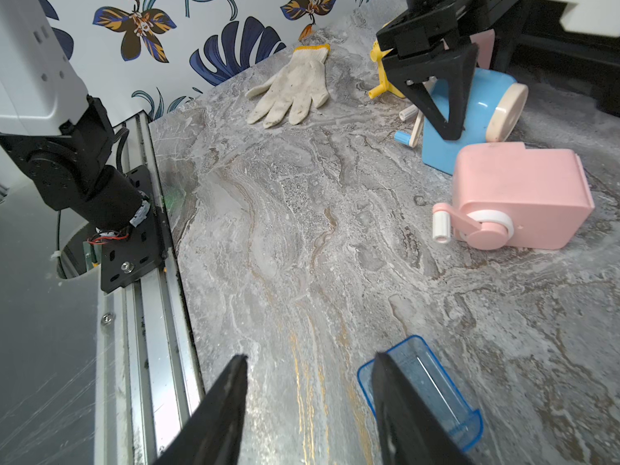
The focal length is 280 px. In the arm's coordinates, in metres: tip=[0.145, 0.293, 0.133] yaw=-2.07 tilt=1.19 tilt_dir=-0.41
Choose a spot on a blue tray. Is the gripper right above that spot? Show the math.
Blue tray: at (436, 383)
Going straight down, the gripper lands at: (355, 419)
Offset right in the image ≈ 0.056 m
Offset up in the image ≈ 0.017 m
Image right, in the arm's axes = (cos(yaw), sin(yaw)) = (cos(-2.07), sin(-2.07)) = (-0.479, -0.878)
Image up, in the arm's axes = (-sin(yaw), cos(yaw)) = (0.878, -0.479)
Move = offset right × image right + offset up × image up = 0.056 × (-0.479, -0.878) + 0.017 × (0.878, -0.479) = (-0.012, -0.057) m
New position = tip + move = (0.145, 0.293) + (-0.012, -0.057) = (0.133, 0.236) m
Distance to move = √((-0.012)² + (-0.057)²) = 0.058 m
Lined up (within 0.02 m)? 0.058 ≥ 0.02, so no
